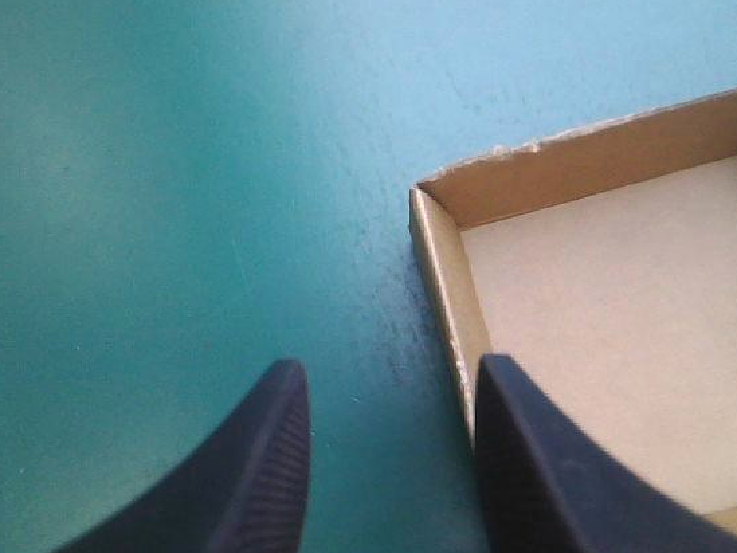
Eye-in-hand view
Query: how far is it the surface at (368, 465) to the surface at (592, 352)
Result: 13.4 centimetres
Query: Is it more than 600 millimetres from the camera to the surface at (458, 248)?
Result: no
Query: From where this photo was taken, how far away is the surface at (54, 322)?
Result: 38.8 centimetres
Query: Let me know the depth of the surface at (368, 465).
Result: 36.2 centimetres
